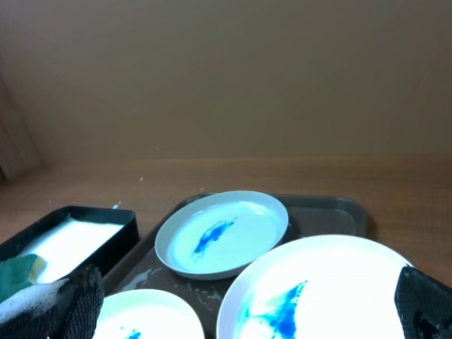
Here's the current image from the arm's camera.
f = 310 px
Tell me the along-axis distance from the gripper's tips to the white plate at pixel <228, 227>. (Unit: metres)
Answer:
0.298
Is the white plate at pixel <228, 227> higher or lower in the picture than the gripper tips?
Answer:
higher
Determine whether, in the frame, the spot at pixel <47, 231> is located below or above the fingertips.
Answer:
above
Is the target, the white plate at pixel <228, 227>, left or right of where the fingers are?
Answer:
left
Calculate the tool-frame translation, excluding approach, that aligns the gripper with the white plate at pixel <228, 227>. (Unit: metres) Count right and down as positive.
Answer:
[-0.033, 0.192]
